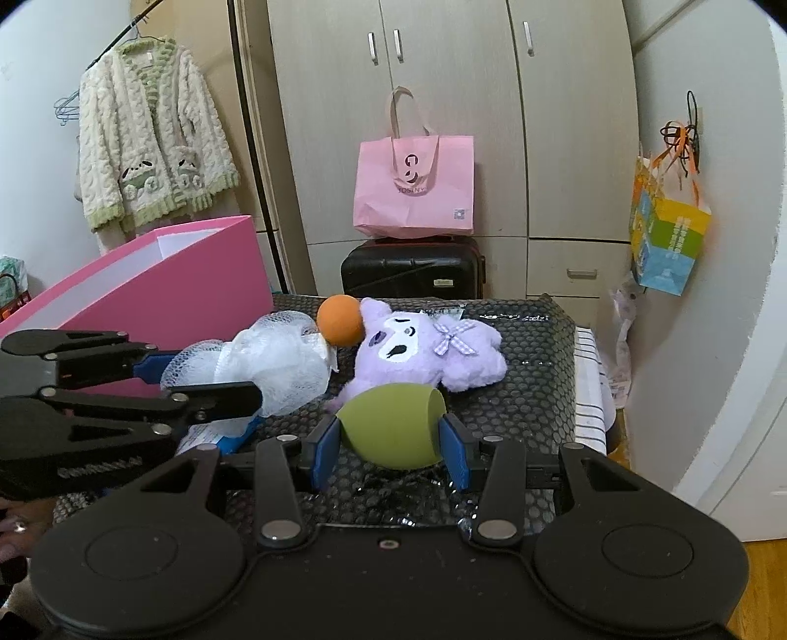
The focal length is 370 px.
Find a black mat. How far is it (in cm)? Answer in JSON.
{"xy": [531, 354], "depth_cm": 25.4}
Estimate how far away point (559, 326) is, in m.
0.280
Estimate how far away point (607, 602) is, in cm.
3.3
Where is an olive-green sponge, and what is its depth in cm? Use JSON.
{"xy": [394, 423], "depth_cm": 13.7}
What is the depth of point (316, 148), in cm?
98.2
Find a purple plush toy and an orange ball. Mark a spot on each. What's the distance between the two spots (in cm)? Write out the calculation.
Purple plush toy: at (427, 344), depth ≈ 23.4 cm
Orange ball: at (340, 320), depth ≈ 28.0 cm
Difference across the image ≈ 6.5 cm
Depth difference = 28.0 − 23.4 = 4.6 cm
Distance = √(difference across the image² + depth difference²) = √(6.5² + 4.6²) = 8.0 cm
